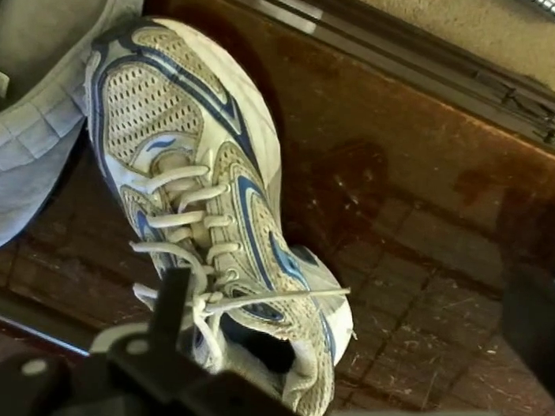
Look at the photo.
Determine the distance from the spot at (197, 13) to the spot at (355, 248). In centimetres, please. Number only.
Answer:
18.9
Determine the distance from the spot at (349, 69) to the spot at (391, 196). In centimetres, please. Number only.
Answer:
9.0
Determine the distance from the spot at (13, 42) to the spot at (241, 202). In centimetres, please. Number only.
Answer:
17.0
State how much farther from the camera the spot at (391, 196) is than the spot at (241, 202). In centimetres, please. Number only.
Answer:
7.7
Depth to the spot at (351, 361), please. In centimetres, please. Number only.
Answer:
44.9
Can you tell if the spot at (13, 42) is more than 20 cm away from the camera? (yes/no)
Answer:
yes
